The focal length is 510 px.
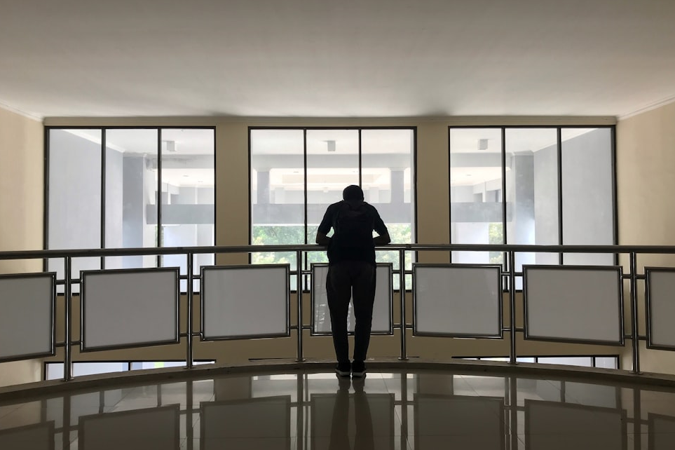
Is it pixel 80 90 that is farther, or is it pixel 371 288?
pixel 80 90

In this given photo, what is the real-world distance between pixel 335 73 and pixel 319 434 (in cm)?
621

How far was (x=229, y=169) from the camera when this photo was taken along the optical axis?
1173 cm

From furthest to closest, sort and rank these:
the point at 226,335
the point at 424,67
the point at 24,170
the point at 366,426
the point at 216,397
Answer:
the point at 24,170
the point at 424,67
the point at 226,335
the point at 216,397
the point at 366,426

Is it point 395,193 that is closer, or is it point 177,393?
point 177,393

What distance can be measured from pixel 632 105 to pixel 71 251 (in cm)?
1070

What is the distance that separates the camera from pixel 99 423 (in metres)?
3.36

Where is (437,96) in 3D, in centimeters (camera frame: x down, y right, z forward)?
(-242, 187, 964)

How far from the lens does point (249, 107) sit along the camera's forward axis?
34.6ft

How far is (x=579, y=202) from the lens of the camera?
12216 millimetres

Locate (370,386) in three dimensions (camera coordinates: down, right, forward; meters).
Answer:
(1.31, 0.27, 4.16)

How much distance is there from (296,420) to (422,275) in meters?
2.10

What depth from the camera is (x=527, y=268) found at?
4.80 metres

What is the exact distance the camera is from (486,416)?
3.44 meters

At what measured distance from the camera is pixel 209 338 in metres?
4.73

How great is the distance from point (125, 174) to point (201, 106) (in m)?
3.16

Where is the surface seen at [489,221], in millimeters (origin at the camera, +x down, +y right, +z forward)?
(-92, 3635, 12220)

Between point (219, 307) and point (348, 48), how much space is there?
405cm

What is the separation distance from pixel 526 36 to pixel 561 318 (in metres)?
3.79

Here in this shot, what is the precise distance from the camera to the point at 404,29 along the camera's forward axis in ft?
20.7

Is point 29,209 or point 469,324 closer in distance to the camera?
point 469,324

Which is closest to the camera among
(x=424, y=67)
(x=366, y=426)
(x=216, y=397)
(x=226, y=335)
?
(x=366, y=426)

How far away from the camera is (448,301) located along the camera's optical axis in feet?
16.1
